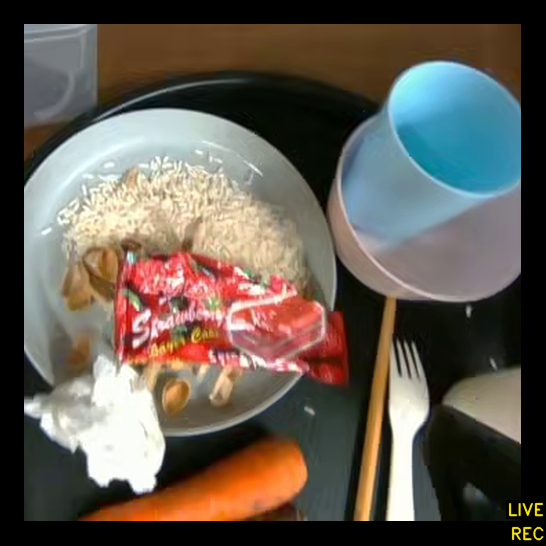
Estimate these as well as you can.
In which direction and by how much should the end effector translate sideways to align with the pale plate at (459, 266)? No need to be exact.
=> Right 16 cm
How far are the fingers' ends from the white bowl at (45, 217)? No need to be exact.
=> 20 cm
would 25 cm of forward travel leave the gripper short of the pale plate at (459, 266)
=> Nope
